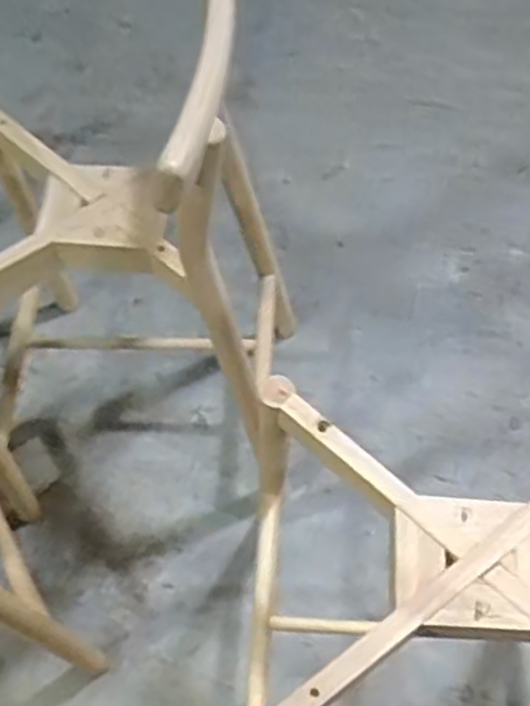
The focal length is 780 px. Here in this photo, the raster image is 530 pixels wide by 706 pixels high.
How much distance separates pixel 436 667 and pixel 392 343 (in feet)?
2.031

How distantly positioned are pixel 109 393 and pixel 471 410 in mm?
745

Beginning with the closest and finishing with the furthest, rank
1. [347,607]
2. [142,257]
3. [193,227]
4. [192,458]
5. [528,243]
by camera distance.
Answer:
[193,227], [142,257], [347,607], [192,458], [528,243]

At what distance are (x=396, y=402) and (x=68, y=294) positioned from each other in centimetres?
73.0

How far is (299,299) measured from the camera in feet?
5.358

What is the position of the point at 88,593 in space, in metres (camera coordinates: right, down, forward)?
(-0.312, 0.424, 1.358)

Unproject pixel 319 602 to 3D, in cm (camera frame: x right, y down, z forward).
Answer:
(9.2, 42.4, 130.8)

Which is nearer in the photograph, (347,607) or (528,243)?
(347,607)

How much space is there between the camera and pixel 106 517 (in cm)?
142.5

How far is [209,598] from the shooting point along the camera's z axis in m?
1.352

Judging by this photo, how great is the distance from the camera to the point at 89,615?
4.385ft

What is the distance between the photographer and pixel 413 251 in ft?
5.619

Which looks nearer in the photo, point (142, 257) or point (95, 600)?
point (142, 257)

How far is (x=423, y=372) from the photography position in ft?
4.907

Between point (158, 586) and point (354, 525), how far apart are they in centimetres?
36.6

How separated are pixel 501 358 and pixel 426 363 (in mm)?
153

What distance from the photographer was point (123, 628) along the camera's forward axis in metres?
1.320

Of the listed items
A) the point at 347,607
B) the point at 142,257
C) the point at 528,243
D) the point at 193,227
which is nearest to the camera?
the point at 193,227

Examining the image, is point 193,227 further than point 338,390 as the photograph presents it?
No

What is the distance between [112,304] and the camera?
1700 mm

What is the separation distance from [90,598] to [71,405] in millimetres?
462

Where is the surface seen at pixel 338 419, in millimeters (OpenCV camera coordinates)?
(139, 126, 1471)

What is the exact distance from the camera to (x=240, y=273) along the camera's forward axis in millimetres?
1732
